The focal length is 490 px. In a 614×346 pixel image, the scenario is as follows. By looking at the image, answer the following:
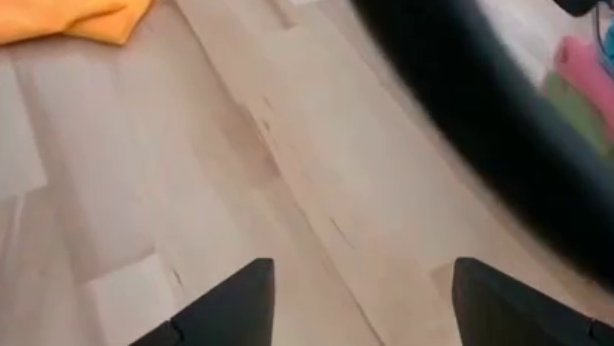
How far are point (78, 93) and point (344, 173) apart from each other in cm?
20.6

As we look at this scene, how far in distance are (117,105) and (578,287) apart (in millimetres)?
337

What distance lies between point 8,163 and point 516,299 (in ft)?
1.121

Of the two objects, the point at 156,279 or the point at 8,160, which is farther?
the point at 8,160

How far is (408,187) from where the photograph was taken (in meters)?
0.335

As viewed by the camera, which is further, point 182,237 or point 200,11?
point 200,11

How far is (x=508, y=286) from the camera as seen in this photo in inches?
3.47

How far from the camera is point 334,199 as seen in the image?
32.6cm

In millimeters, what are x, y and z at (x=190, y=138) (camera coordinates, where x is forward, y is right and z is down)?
(350, -81, -23)

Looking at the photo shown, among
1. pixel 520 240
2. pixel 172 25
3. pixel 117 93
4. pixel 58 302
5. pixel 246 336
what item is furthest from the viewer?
pixel 172 25

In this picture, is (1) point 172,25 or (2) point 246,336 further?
(1) point 172,25

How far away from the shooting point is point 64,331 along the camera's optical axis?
266 mm

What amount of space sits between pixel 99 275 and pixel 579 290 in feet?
0.949

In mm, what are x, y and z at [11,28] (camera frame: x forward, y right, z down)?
(388, -225, -110)

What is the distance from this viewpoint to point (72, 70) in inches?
15.16

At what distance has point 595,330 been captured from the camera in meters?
0.070

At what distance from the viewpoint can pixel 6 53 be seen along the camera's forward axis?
1.287 feet

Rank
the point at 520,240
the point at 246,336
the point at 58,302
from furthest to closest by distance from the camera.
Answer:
the point at 520,240
the point at 58,302
the point at 246,336

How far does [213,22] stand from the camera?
0.428 meters

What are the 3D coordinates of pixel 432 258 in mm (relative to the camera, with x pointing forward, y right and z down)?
(302, 79, 54)

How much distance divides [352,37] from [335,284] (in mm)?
229

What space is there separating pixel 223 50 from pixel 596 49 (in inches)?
10.85

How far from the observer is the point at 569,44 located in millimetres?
346
